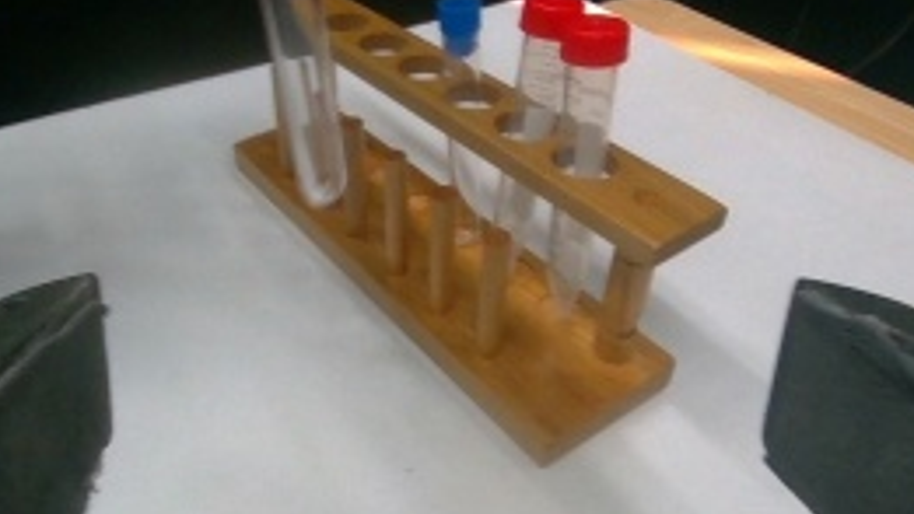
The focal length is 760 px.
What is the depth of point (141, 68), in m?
1.262
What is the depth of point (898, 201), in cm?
37.9
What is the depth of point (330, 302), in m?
0.338
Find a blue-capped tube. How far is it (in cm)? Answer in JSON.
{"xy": [292, 8], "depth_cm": 16.0}
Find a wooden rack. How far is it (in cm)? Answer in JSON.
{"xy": [558, 368], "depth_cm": 28.5}
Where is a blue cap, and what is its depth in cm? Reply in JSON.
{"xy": [460, 5], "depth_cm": 28.2}
